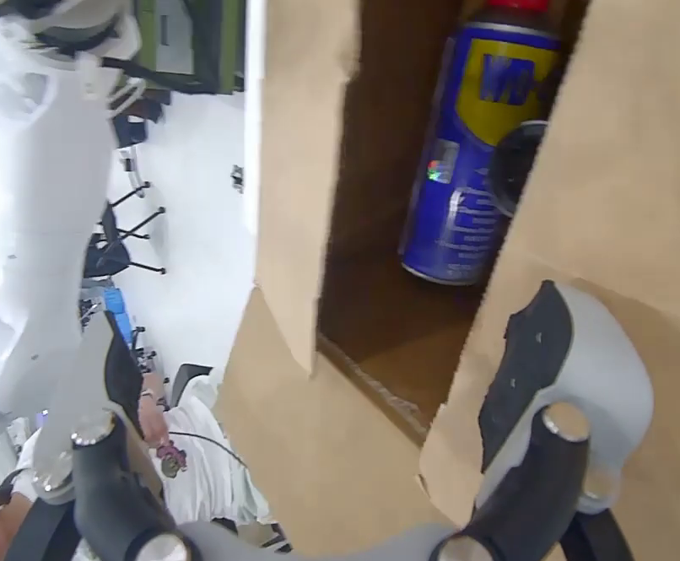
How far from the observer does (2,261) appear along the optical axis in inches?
12.49

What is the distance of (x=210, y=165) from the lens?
217.5cm

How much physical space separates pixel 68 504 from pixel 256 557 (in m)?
0.044

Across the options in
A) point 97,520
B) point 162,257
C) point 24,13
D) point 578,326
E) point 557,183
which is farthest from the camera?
point 162,257

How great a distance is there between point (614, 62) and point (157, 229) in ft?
11.315

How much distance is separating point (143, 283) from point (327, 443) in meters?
4.110

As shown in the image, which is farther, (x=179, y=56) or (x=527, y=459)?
(x=179, y=56)

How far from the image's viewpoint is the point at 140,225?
10.288ft

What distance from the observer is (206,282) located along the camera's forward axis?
2536 millimetres

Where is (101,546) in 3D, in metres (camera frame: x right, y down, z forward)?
(-0.039, 0.043, 0.060)

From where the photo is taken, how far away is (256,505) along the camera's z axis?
90.0 centimetres

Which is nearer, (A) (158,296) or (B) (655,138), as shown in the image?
(B) (655,138)

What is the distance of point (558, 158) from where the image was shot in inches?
4.54

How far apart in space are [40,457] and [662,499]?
159 mm

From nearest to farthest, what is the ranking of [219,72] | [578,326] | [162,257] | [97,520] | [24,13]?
[97,520], [578,326], [24,13], [219,72], [162,257]

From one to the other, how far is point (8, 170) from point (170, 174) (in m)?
2.694

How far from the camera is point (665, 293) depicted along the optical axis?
0.102 m

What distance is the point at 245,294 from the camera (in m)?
2.115

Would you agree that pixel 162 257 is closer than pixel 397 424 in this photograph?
No

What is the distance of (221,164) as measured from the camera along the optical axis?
2.076 meters

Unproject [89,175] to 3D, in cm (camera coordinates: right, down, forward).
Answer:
(-20.7, -8.5, 31.7)

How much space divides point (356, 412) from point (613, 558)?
0.149 meters

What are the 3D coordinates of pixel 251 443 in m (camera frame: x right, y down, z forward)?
(-0.067, 0.117, 0.285)
